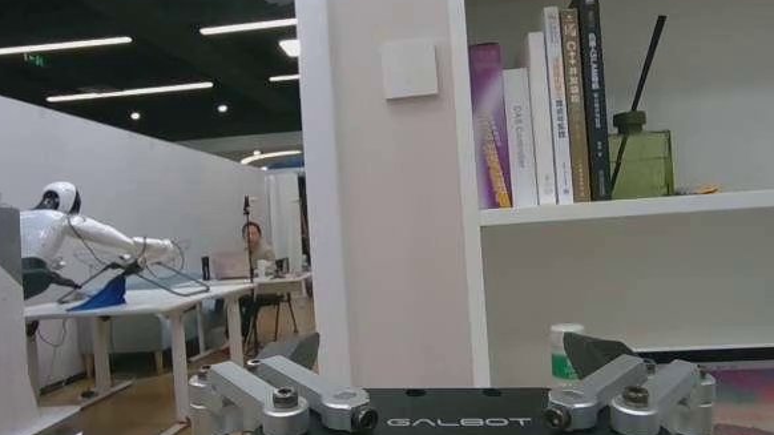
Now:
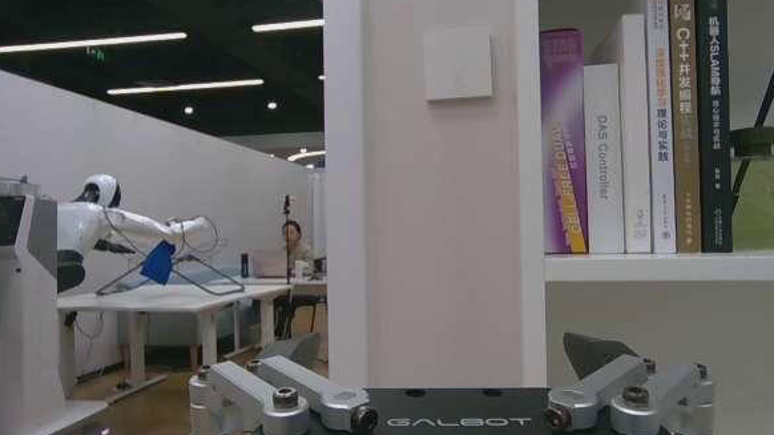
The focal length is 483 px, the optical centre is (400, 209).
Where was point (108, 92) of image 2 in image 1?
[48, 99]
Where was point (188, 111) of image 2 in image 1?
[134, 116]
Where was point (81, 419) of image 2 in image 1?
[54, 423]
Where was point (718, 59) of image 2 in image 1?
[596, 63]
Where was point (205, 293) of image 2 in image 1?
[171, 295]
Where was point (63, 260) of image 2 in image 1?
[27, 267]
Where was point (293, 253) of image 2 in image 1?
[255, 253]
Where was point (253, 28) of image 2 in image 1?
[201, 31]
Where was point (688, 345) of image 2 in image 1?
[597, 282]
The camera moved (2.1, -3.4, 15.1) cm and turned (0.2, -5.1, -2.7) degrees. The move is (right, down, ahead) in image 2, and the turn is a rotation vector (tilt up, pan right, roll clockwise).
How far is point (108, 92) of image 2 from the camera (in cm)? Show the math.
Match in image 1: (48, 99)
Lens distortion: small
Without the rotation = (48, 99) rotated by (-0.2, 5.1, 2.7) degrees = (115, 92)
Disparity in x = 115 - 108 = 7 px, too small to triangulate
Depth by eye: about 597.5 cm
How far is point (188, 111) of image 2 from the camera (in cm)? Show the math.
Match in image 1: (134, 116)
Lens distortion: small
Without the rotation = (134, 116) rotated by (-0.2, 5.1, 2.7) degrees = (192, 111)
Disparity in x = 192 - 188 = 4 px, too small to triangulate
Depth by eye: about 611.1 cm
